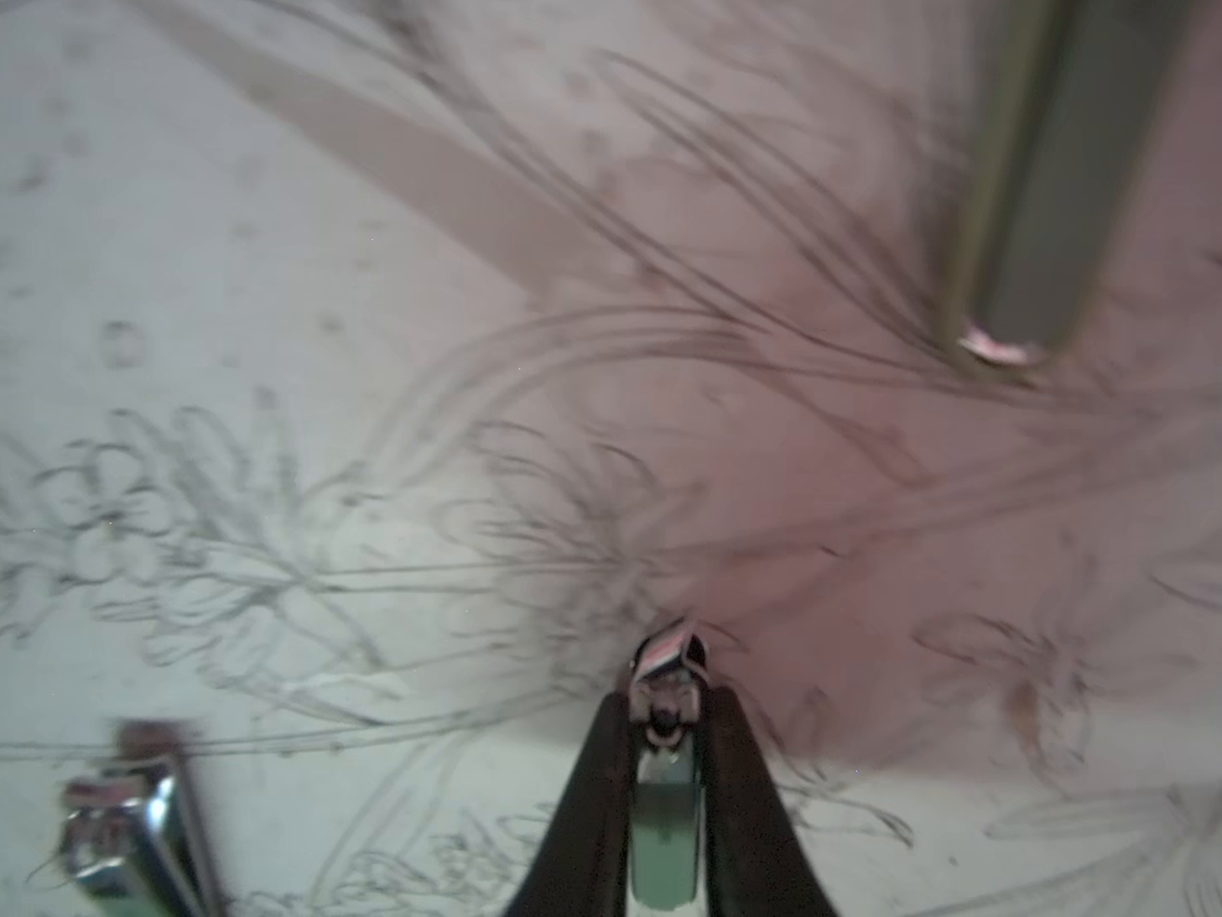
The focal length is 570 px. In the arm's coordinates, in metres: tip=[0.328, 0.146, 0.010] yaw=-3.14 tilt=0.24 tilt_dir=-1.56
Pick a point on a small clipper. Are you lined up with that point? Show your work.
Small clipper: pixel (128, 838)
Going straight down, the gripper lands at: (670, 725)
Gap right in the image ≈ -0.088 m
Gap up in the image ≈ -0.015 m
Image right, in the arm's axes = (cos(yaw), sin(yaw)) = (cos(-3.14), sin(-3.14)) = (-1.000, -0.002)
Image up, in the arm's axes = (-sin(yaw), cos(yaw)) = (0.002, -1.000)
Move = gap right * image right + gap up * image up = -0.088 * (-1.000, -0.002) + (-0.015) * (0.002, -1.000) = (0.088, 0.015) m
Goal = tip + move = (0.328, 0.146) + (0.088, 0.015) = (0.416, 0.161) m
Length of the move = sqrt(0.088^2 + 0.015^2) = 0.089 m
Lined up (within 0.02 m)? 0.089 >= 0.02, so no
